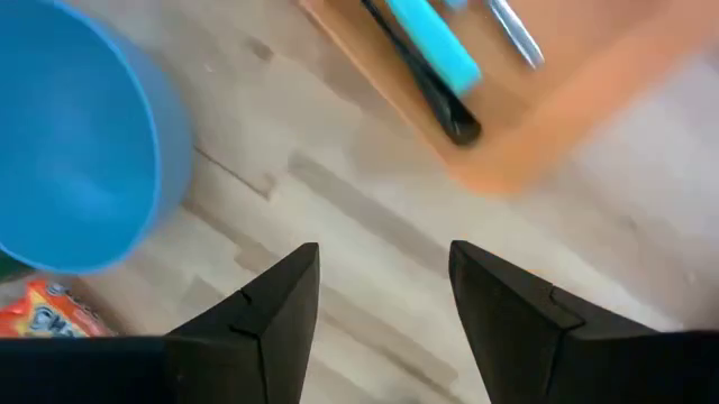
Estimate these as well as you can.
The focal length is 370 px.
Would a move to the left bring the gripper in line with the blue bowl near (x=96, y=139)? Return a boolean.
true

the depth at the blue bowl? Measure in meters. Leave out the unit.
0.258

